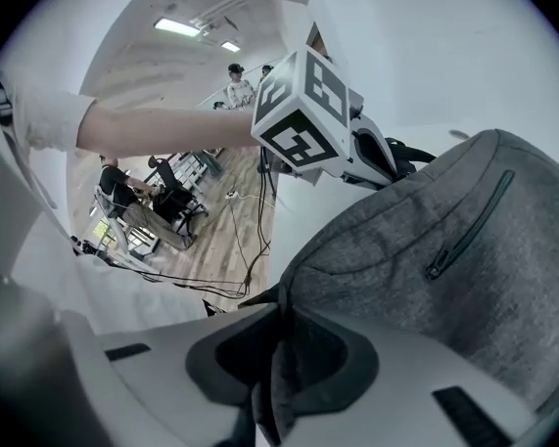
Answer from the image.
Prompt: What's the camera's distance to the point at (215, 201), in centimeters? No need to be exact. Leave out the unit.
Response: 230

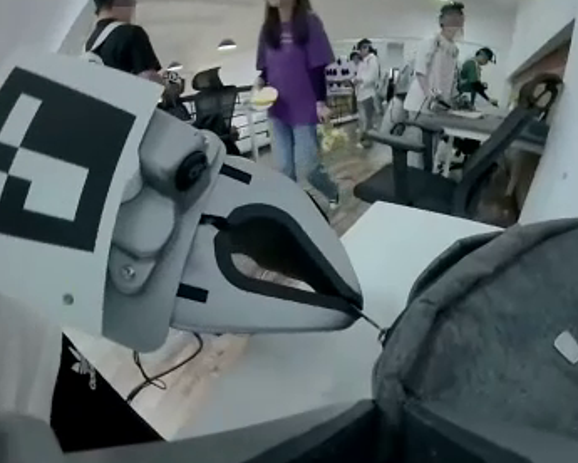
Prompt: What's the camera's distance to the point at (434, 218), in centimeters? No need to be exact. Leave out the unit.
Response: 30

